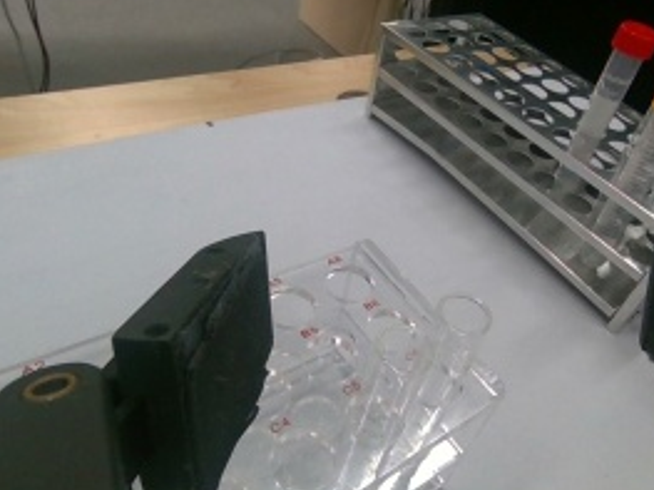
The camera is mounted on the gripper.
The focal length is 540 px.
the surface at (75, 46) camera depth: 193 centimetres
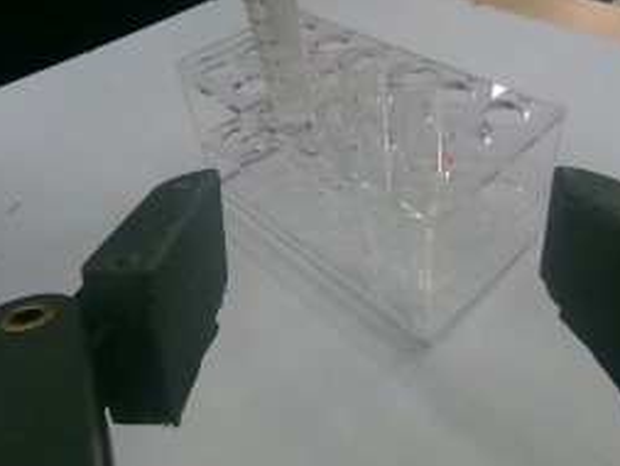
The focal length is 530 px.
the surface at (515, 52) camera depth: 36 centimetres
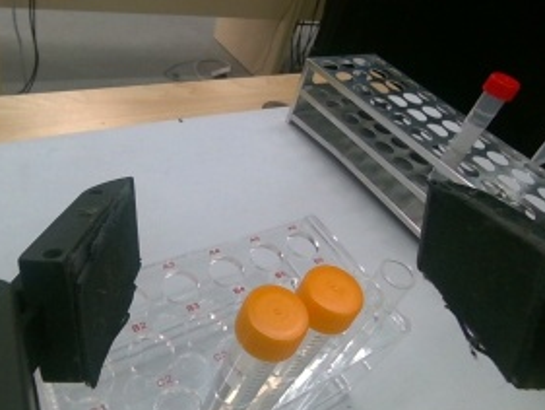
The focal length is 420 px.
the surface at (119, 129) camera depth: 37 centimetres
